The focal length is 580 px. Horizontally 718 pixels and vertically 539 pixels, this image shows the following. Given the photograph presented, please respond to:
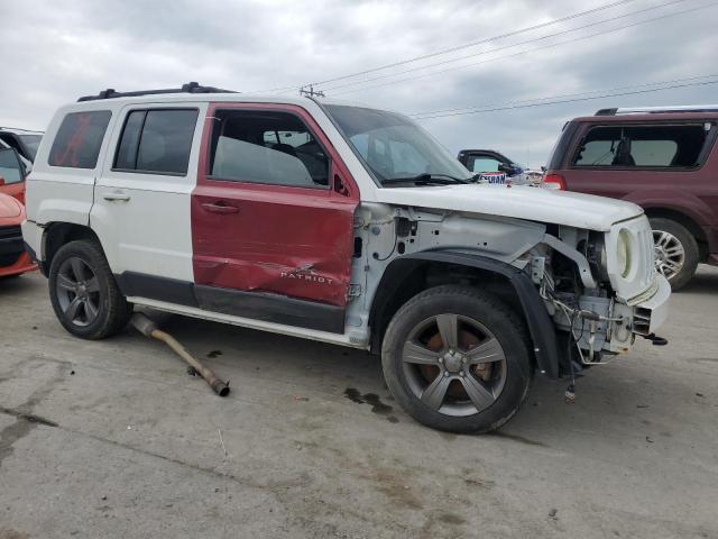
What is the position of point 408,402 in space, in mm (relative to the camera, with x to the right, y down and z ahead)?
(296, 787, 3451)

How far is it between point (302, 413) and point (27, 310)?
381 centimetres

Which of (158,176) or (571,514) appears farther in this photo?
(158,176)

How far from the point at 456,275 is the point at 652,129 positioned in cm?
503

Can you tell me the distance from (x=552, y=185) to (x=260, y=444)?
18.2 feet

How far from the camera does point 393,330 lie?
3449 millimetres

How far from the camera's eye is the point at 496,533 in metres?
2.50

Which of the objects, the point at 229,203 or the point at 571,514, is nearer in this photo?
the point at 571,514

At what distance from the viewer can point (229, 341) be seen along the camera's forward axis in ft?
16.3

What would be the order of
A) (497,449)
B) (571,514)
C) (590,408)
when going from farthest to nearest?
(590,408), (497,449), (571,514)

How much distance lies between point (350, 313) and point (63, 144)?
304 centimetres

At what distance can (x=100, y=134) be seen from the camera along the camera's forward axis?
4.70m

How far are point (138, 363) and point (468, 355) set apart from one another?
2577 millimetres

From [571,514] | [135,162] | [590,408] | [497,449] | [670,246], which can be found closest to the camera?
[571,514]

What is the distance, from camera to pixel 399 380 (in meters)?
3.47

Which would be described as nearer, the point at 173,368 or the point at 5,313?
the point at 173,368

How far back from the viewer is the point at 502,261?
3.22m

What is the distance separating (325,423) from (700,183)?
5.72 metres

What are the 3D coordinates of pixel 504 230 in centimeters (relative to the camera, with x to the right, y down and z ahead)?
(80, -21, 321)

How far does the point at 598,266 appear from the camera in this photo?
122 inches

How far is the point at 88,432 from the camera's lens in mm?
3291

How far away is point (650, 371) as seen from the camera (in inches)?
174

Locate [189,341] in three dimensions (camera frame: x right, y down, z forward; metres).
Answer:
(-1.44, 0.61, 4.95)
